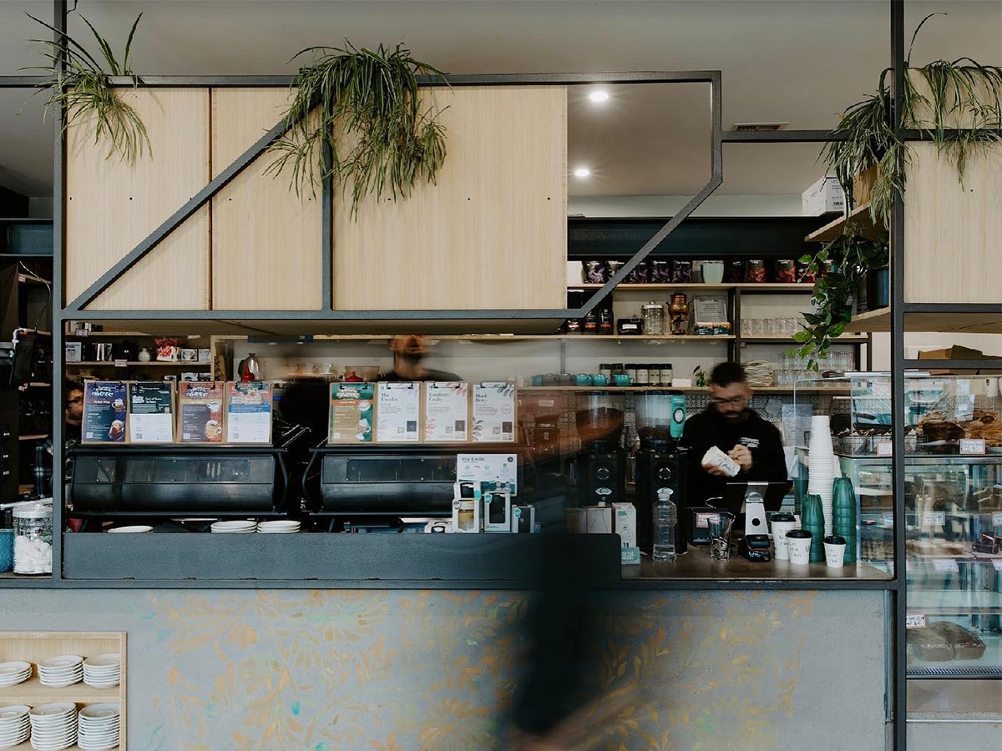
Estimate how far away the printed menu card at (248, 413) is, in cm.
298.0
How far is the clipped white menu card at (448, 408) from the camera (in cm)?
301.8
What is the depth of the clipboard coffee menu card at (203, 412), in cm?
299.4
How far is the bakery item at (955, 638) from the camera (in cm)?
276.8
